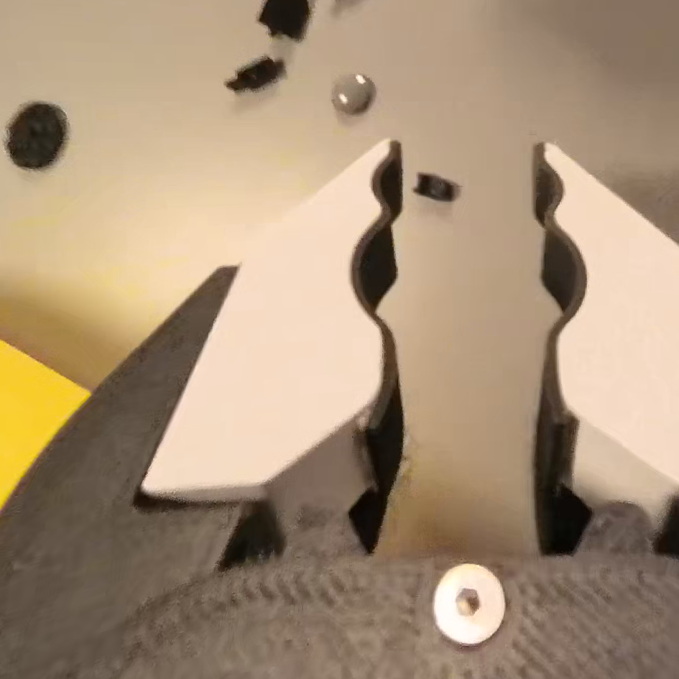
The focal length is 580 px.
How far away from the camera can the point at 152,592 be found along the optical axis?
0.218ft

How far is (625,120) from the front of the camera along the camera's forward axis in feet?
0.540

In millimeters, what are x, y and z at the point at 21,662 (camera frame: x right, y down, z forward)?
(-25, 26, 65)

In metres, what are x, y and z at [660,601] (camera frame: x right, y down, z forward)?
(0.028, 0.022, 0.051)

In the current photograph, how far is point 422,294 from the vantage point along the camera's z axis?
20.7cm

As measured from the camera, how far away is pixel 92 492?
75 millimetres

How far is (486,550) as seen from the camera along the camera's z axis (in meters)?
0.205

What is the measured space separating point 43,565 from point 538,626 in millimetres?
48

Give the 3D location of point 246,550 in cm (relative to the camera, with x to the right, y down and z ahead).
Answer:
(-0.8, 2.0, 6.9)

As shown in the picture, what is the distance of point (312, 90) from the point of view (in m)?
0.222

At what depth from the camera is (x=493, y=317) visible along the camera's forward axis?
195 millimetres

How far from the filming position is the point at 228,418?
79 mm

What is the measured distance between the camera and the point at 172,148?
10.15 inches
